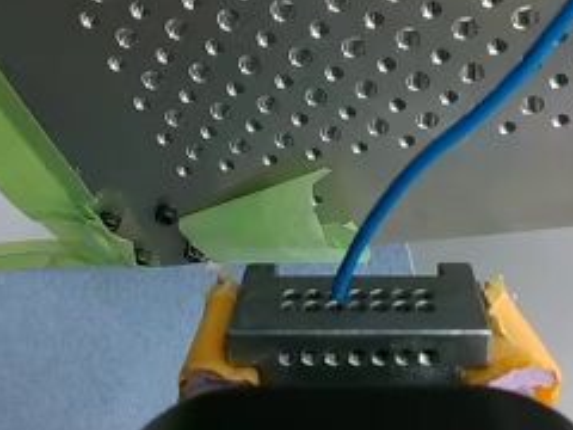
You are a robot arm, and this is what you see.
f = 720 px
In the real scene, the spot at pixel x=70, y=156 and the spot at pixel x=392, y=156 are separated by 14.4 cm, point to point.
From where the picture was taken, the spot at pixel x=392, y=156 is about 30.2 cm away.
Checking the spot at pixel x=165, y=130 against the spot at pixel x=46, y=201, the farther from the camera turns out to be the spot at pixel x=46, y=201.
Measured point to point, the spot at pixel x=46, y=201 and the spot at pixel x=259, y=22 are 15.9 cm apart.
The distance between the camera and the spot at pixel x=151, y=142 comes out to 31.5 cm.
